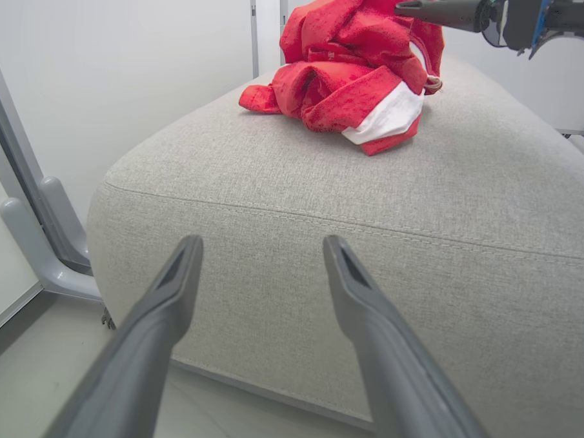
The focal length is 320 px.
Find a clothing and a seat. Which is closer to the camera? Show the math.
Clothing: at (357, 79), depth ≈ 28.1 cm
Seat: at (506, 246), depth ≈ 22.1 cm
Depths: 22.1 < 28.1
Answer: seat
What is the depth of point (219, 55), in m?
1.076
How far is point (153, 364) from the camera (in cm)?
6.8
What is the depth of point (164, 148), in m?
0.358
